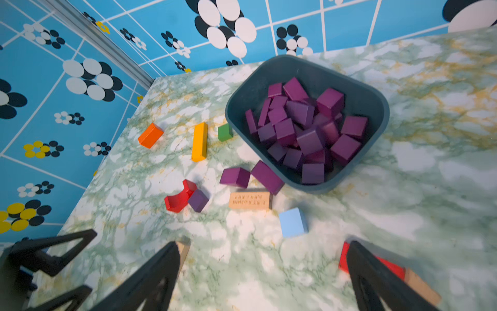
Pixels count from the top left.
Relative to the camera, what is the 3D location of the purple bar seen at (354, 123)? Give three values in meters along the axes x forward, y left, z up.
(0.251, -0.139, 0.038)
